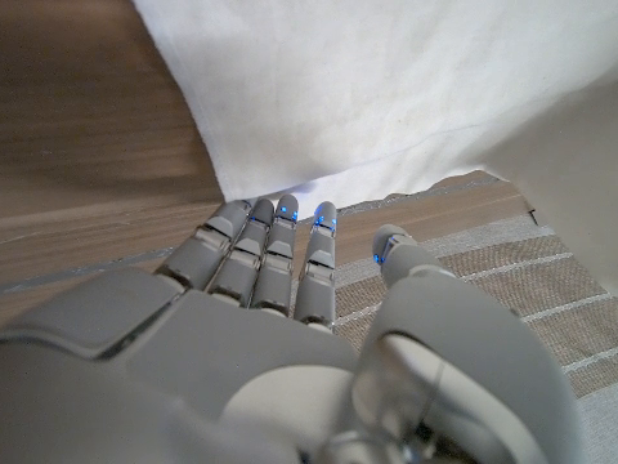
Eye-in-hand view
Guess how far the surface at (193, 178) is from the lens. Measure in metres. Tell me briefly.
In camera coordinates, the surface at (193, 178) has a depth of 0.14 m.

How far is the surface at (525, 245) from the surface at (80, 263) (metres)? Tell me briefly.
As the crow flies, the surface at (525, 245) to the surface at (80, 263) is 0.84 m.

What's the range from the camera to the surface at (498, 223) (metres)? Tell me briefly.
The camera sees the surface at (498, 223) at a depth of 0.69 m.

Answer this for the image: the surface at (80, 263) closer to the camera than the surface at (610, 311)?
Yep

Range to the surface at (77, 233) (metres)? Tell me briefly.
The estimated depth of the surface at (77, 233) from the camera is 0.15 m.

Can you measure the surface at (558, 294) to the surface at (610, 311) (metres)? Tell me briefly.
The distance from the surface at (558, 294) to the surface at (610, 311) is 0.14 m.

